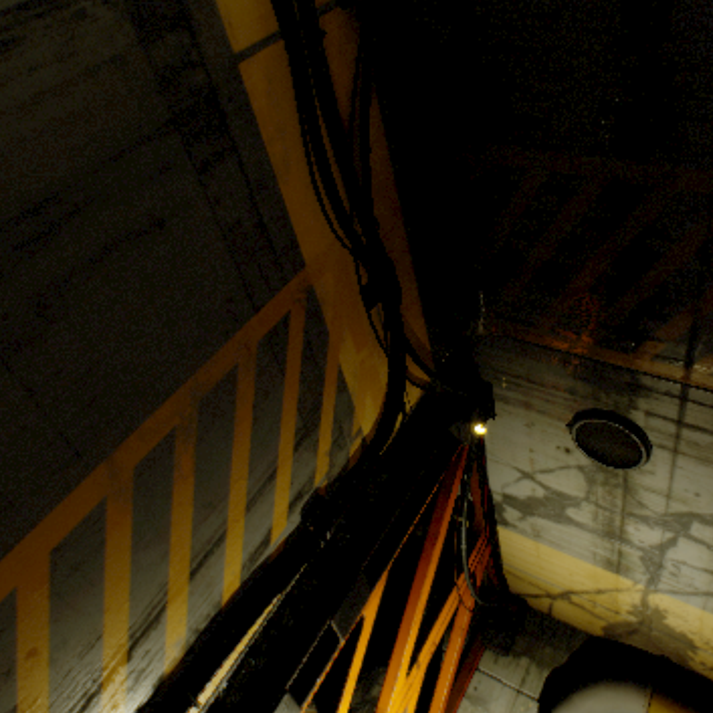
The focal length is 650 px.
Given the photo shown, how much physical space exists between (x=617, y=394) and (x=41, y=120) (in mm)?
5137

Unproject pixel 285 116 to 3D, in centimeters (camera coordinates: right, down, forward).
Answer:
(-39, -139, 366)

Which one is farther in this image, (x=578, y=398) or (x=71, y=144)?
(x=578, y=398)

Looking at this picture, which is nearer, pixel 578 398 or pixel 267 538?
pixel 267 538

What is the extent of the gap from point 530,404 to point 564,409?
0.40 meters

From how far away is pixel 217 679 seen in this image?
465 cm

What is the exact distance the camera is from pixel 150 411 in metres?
3.52

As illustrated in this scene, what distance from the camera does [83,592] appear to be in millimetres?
3532

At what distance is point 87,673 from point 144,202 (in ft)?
7.96

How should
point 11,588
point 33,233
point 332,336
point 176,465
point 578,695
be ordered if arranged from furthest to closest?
point 578,695 > point 332,336 > point 176,465 > point 11,588 > point 33,233

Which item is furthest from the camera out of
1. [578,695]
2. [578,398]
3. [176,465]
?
[578,695]

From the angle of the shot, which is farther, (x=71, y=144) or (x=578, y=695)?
(x=578, y=695)

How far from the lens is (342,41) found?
12.6ft

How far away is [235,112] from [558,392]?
4377 mm

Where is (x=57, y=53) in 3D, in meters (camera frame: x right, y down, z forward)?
(-1.15, -1.20, 2.60)

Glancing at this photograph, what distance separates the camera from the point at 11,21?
96.2 inches

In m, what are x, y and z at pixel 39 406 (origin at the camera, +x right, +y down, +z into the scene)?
(-1.33, 0.19, 3.03)

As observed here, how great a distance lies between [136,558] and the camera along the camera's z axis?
3748 millimetres

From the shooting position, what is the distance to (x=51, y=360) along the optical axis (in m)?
3.00

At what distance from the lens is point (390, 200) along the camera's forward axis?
475 centimetres

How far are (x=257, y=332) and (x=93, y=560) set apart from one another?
1420 millimetres

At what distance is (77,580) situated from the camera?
11.4ft

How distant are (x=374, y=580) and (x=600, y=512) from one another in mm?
2943
